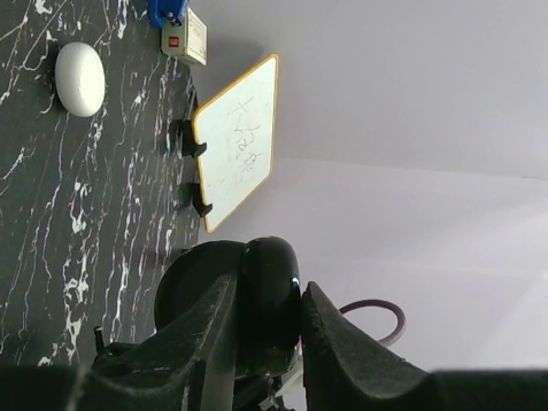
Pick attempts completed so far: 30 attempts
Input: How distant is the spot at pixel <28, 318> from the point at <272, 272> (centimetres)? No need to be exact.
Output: About 22 centimetres.
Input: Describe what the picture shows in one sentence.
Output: A dark gripper holds a glossy black rounded object near a black marbled surface with a smooth white oval object, a small whiteboard with a yellow border and handwriting on it, and a small pale box with a blue item, next to a plain pale wall.
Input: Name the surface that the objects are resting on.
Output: Black marbled surface with white veins
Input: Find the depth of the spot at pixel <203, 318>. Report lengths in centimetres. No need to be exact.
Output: About 10 centimetres.
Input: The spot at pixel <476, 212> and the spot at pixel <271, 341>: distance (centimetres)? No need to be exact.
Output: About 96 centimetres.
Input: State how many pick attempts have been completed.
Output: 30 pick attempts have been completed.
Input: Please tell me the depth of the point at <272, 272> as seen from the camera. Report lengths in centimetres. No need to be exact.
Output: About 14 centimetres.
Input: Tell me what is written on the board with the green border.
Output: The board's border is yellow-orange, not green, and the handwriting on it is hard to read.
